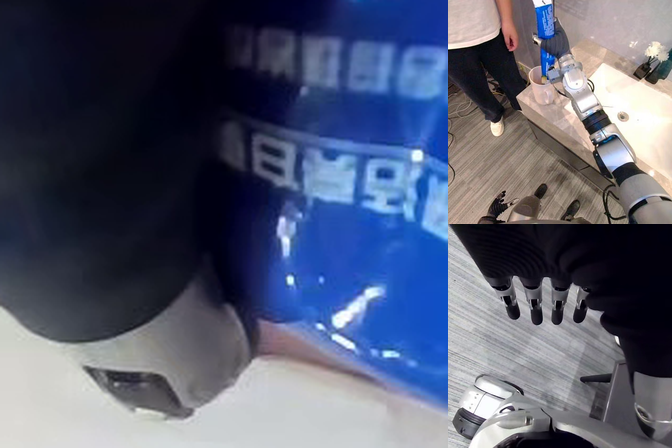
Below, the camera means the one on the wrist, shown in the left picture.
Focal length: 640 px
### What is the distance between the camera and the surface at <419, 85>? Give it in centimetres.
6.2 cm.

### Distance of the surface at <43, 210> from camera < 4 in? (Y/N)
Y.

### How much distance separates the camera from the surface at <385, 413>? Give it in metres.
0.408 m.

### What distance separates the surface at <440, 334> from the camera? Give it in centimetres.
6.7 cm.

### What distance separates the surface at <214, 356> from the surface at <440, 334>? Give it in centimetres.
3.1 cm.

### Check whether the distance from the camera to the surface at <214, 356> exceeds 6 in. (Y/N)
N.

